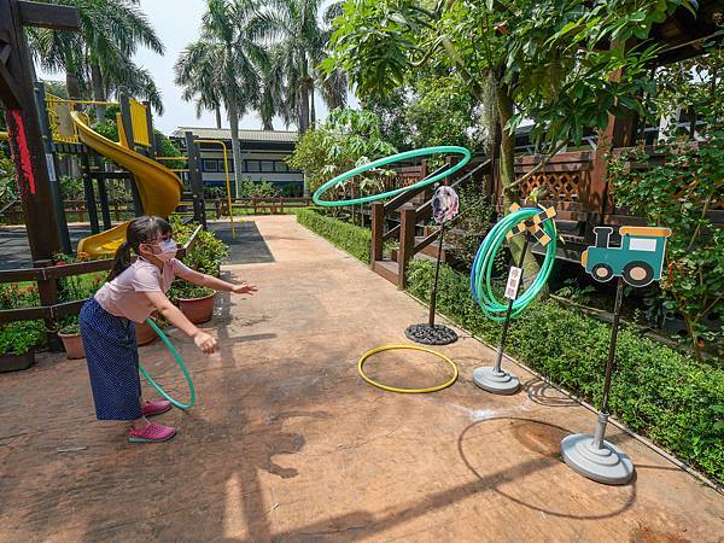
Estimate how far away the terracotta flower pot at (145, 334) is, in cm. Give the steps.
Endpoints: (142, 323), (148, 344)
Real span: about 28.2 cm
Apparent span = sqrt((148 - 142)^2 + (344 - 323)^2) = 22 px
Focal length: about 380 px
Depth = focal length * real span / apparent span = 380 * 28.2 / 22 = 487.1 cm
